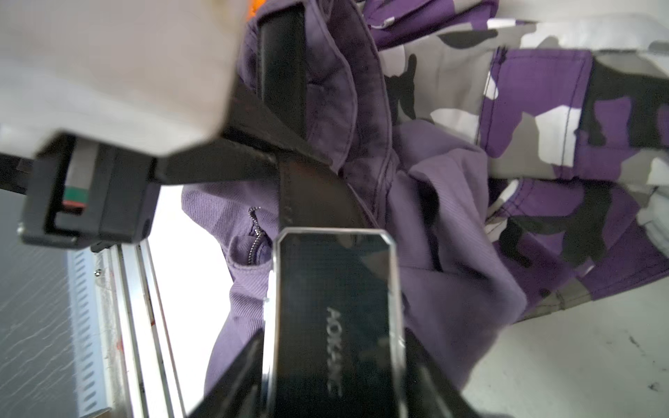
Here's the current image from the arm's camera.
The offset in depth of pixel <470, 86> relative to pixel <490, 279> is 7.4 cm.
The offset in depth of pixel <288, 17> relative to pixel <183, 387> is -11.3 cm.
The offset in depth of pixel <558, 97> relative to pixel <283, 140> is 7.8 cm.
